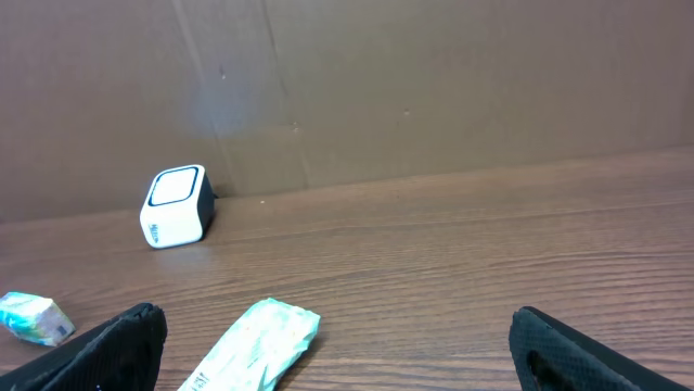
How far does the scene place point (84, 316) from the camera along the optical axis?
42.4cm

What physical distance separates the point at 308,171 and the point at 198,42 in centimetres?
27.9

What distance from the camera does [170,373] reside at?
324 millimetres

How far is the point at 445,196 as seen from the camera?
0.539 metres

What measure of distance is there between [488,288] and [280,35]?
18.46 inches

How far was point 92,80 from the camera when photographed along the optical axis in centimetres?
62.9

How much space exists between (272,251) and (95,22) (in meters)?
0.494

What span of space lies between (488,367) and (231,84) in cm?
54.9

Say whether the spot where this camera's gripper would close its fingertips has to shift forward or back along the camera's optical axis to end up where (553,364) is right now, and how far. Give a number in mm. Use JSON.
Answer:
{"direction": "back", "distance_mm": 18}

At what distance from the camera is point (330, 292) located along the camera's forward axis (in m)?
0.385

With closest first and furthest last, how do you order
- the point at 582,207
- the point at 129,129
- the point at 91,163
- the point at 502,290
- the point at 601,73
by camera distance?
1. the point at 502,290
2. the point at 582,207
3. the point at 601,73
4. the point at 129,129
5. the point at 91,163

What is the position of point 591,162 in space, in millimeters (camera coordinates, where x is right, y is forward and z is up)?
(393, 554, 50)

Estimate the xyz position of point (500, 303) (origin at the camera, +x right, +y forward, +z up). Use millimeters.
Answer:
(147, 329, -103)

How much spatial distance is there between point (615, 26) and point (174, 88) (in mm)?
694

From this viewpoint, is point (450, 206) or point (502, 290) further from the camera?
point (450, 206)

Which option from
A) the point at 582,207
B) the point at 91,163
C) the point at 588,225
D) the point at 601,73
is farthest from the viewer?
the point at 91,163

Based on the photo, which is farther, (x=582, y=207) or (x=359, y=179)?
(x=359, y=179)

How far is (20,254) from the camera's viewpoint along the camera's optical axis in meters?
0.622

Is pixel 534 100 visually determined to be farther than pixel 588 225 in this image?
Yes

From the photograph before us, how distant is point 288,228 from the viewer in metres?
0.533

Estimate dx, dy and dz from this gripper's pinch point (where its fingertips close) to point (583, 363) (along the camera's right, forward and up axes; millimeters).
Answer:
(47, -27, 2)

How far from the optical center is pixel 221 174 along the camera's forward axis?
2.214ft

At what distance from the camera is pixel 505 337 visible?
0.295 m

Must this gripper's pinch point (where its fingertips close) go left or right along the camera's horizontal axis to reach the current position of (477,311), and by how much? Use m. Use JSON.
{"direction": "right", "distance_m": 0.125}

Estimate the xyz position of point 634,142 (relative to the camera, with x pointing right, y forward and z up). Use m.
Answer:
(0.464, 0.555, 0.082)

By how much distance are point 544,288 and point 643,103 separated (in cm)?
39.8

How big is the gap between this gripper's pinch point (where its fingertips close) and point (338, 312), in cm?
27.6
